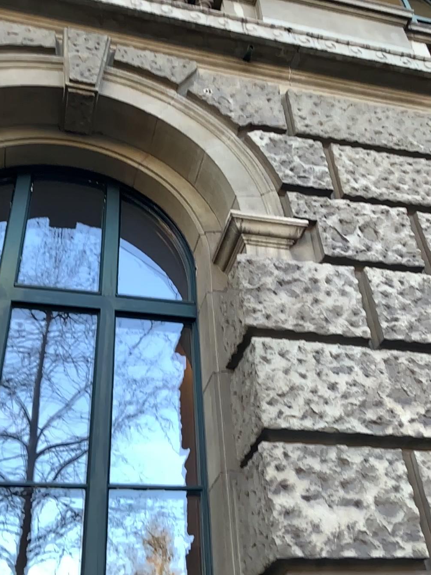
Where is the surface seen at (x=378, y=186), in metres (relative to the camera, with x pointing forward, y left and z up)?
(4.10, -0.99, 0.61)

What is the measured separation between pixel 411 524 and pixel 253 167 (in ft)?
7.00

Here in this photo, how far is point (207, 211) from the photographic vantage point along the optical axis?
160 inches

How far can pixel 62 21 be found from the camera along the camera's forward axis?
4.31 metres

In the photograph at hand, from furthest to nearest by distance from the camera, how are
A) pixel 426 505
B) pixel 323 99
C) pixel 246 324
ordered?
1. pixel 323 99
2. pixel 246 324
3. pixel 426 505

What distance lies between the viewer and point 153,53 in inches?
175

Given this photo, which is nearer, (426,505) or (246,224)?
(426,505)

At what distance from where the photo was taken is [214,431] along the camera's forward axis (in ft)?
11.1

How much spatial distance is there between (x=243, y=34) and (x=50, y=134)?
1.54 meters

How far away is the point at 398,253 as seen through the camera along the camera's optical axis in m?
3.76

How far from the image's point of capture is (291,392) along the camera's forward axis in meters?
3.02

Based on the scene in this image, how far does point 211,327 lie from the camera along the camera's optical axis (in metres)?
3.70

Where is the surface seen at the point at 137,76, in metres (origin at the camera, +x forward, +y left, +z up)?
(4.26, 0.49, 1.32)

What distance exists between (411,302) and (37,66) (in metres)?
2.54

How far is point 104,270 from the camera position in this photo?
395 cm

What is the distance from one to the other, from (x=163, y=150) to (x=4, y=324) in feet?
4.72

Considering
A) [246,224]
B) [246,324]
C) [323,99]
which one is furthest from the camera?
[323,99]

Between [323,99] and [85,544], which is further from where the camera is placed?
[323,99]

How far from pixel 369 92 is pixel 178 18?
1.42 metres

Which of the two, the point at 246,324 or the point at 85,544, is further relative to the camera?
the point at 246,324

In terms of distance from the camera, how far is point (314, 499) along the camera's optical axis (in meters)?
2.69

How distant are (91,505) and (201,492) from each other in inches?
21.9

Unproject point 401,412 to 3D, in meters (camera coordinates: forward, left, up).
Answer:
(3.08, -0.83, -0.55)
